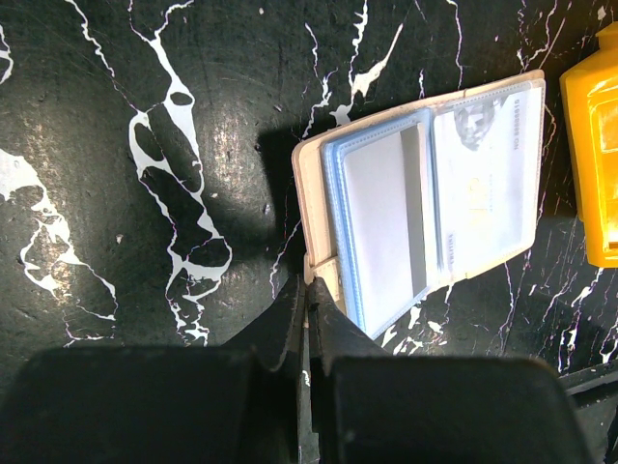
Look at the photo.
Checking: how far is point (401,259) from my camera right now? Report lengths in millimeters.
176 millimeters.
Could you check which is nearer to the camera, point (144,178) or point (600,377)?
Point (144,178).
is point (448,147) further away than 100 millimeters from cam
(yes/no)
Yes.
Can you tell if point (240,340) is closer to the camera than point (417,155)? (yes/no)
Yes.
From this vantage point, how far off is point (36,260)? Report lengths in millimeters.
133 millimeters.
